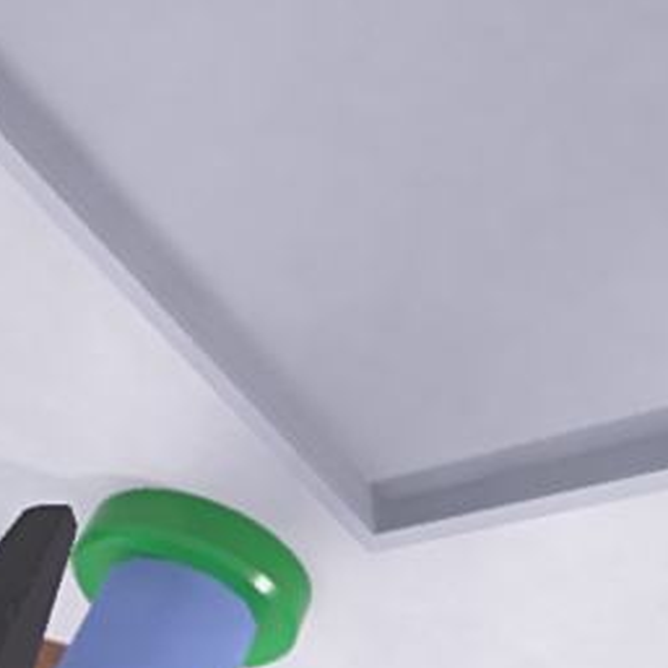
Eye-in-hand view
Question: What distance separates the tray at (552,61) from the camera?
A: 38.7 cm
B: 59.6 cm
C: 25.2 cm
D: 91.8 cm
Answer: C

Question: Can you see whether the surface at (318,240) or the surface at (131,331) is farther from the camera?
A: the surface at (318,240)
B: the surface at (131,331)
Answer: B

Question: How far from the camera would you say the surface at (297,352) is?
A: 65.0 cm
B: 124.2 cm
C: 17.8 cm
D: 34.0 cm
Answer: D

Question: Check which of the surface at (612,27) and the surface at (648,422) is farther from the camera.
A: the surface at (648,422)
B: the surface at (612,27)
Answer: A

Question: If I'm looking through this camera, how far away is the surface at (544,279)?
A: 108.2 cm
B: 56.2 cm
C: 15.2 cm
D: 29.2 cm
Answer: D

